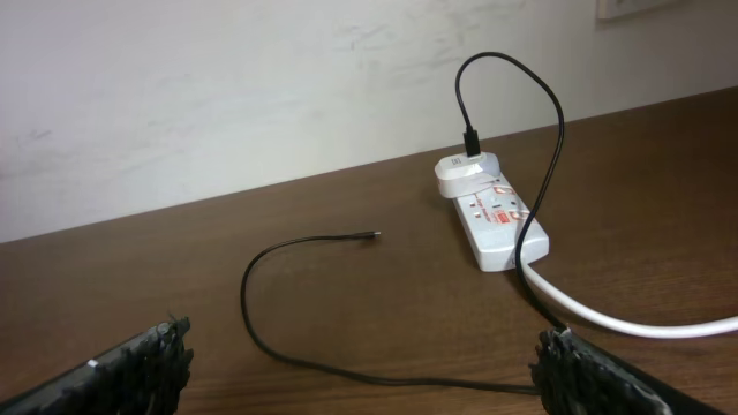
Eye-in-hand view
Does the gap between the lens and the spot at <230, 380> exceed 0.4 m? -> no
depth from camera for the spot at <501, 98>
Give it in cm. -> 57.0 cm
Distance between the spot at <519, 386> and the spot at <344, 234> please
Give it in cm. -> 26.0 cm
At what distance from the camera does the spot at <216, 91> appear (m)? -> 0.566 m
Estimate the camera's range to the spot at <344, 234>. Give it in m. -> 0.456 m
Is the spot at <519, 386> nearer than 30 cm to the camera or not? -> yes
